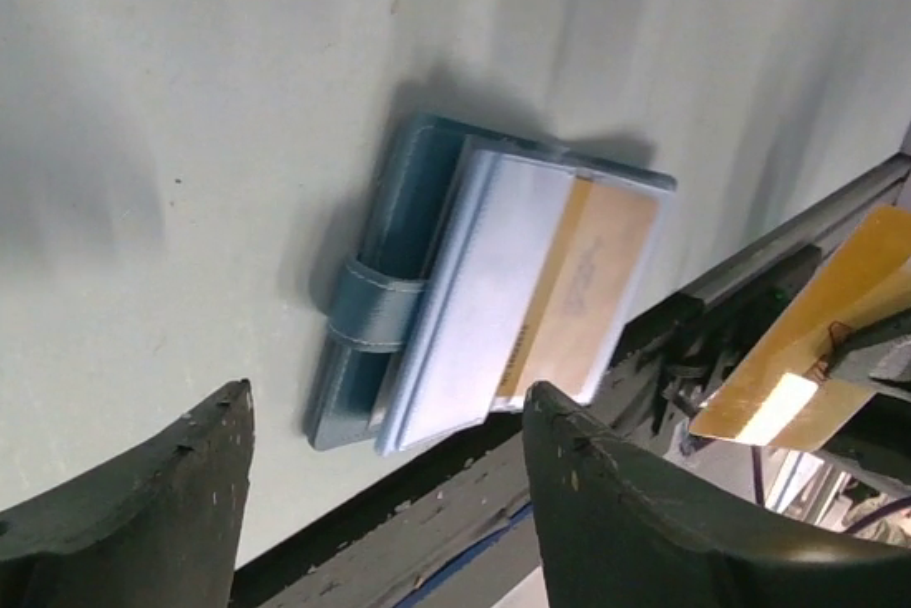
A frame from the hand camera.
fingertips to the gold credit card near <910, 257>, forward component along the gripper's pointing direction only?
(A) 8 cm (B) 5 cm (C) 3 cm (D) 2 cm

B

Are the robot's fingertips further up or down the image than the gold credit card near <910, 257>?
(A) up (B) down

B

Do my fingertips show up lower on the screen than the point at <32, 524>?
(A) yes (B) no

B

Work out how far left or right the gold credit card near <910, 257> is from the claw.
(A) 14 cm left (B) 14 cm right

B

